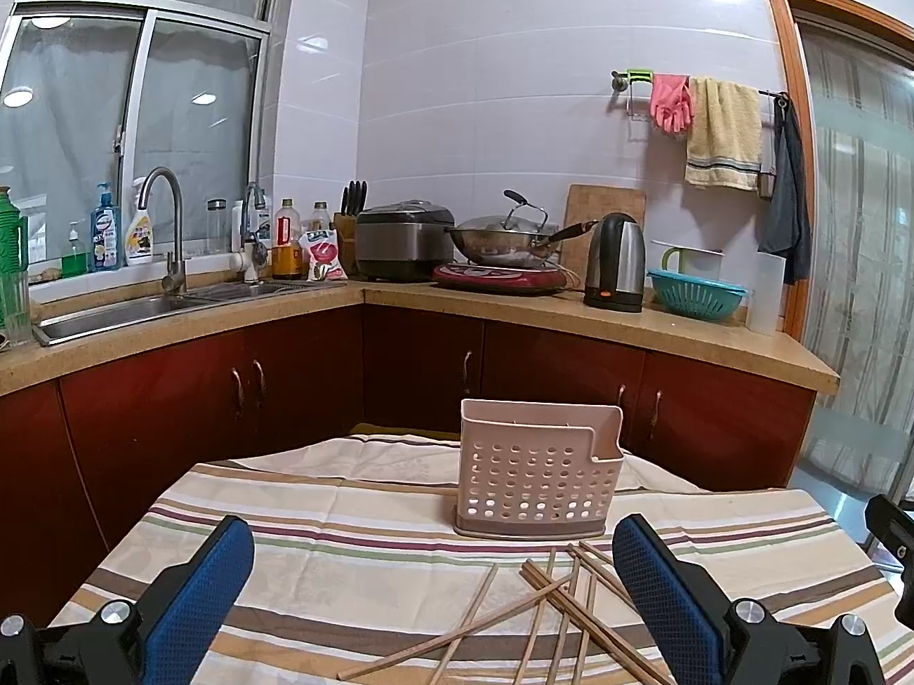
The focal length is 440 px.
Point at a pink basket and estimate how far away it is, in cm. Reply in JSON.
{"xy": [540, 467], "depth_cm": 44.3}
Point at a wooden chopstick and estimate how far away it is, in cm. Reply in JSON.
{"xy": [434, 676], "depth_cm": 30.2}
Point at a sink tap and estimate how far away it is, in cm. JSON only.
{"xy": [173, 283], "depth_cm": 102.4}
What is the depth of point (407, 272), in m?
1.207
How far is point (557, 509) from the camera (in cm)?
46.4
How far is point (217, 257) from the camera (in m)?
1.269
